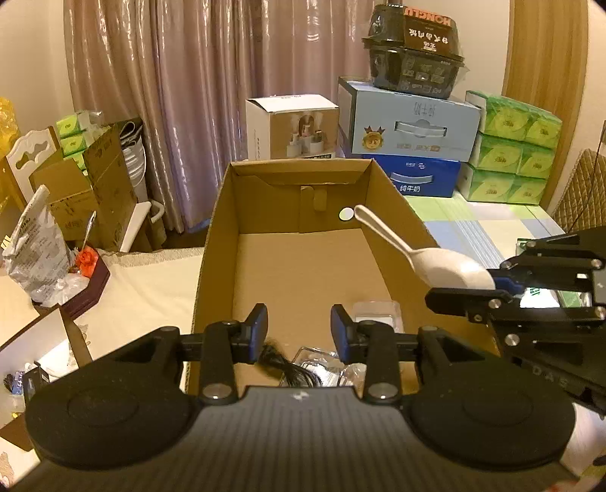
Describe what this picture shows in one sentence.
A black gripper faces an open cardboard box on a cluttered table, with a white spoon at the right and stacked boxes and green packages behind it in front of a shiny curtain.
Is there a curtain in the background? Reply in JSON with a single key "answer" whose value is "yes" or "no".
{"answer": "yes"}
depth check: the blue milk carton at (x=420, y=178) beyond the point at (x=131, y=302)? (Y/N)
N
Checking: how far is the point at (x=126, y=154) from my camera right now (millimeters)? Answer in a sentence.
It's about 1089 mm away.
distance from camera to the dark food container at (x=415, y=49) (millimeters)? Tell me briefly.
Roughly 379 mm.
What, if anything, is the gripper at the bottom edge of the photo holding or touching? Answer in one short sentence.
The gripper at the bottom edge isn't holding anything; its jaws are open and empty.
